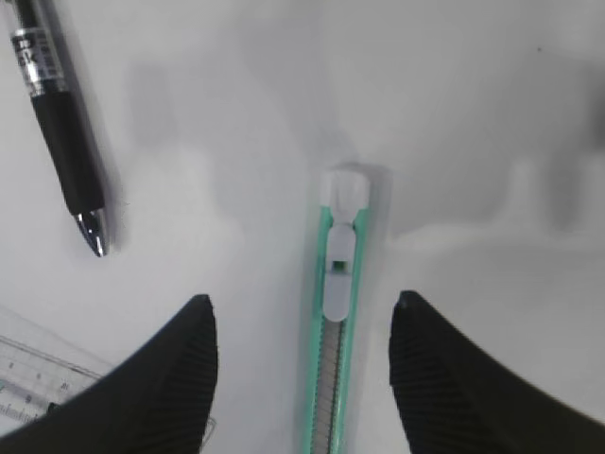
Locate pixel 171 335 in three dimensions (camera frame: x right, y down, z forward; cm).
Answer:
(-2.7, 2.6, 9.4)

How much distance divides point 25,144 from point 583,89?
0.18 metres

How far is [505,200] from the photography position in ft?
0.52

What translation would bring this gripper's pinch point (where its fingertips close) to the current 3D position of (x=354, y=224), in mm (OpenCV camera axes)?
(17, -21, 28)

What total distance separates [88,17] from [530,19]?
5.46 inches

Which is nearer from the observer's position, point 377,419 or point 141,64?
point 141,64

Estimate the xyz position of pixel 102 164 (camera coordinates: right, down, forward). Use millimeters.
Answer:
(-68, -15, 158)

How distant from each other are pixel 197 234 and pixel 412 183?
77mm

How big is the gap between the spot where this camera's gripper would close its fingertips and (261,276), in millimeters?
47

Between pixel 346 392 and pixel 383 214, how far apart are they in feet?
0.22

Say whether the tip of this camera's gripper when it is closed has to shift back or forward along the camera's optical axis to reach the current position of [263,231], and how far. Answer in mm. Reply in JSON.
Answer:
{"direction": "forward", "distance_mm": 41}

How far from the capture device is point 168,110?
154 millimetres

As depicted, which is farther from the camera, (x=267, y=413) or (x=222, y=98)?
(x=267, y=413)

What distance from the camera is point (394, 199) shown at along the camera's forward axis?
0.520 feet

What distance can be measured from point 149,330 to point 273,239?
0.189 feet

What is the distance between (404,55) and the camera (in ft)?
0.49

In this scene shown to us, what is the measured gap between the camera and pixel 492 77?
149 mm

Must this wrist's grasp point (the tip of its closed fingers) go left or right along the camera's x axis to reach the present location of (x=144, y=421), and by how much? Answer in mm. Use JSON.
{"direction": "left", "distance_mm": 23}

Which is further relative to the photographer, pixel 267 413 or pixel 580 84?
pixel 267 413

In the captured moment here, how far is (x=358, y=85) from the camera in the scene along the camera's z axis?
0.15 metres

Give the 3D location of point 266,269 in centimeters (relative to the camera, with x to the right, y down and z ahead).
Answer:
(-1.4, 2.1, 16.5)

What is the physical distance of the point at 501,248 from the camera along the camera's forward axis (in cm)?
16.1

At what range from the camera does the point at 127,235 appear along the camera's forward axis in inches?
6.44

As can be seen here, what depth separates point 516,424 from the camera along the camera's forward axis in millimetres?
65

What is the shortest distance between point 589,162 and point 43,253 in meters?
0.19
